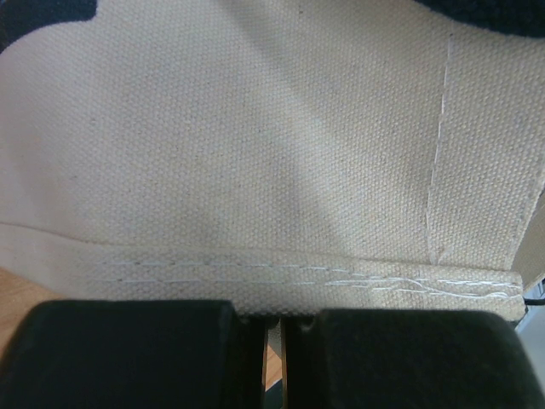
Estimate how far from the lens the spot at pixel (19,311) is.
17 cm
